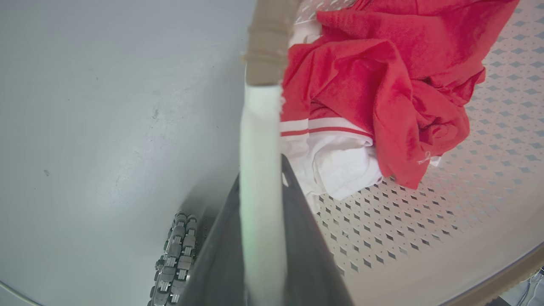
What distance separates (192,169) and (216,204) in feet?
0.339

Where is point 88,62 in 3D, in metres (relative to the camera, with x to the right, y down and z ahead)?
(-0.329, -0.149, 0.359)

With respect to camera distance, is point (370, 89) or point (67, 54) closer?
point (370, 89)

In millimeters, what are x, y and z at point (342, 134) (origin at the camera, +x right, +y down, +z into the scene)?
(64, -10, 189)

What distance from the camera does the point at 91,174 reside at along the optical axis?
41.0cm

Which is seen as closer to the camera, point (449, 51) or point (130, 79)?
point (449, 51)

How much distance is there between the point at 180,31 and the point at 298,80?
0.320 metres

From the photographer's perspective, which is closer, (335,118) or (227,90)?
(335,118)

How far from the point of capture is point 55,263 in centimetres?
45.0

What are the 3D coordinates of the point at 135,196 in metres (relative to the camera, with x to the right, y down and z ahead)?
(-0.295, 0.111, 0.445)

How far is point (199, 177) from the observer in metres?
0.466

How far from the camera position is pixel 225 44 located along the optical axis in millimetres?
395

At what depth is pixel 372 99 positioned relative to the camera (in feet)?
0.580

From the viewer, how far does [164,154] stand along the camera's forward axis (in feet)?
1.418

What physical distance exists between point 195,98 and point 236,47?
12.7cm

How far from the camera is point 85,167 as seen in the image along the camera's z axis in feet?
1.326

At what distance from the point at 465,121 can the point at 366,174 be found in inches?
4.68

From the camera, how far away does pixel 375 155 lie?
0.651 feet

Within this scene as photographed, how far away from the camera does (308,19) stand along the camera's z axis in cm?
19.1

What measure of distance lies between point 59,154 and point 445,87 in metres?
0.619

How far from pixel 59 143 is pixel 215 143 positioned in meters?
0.296
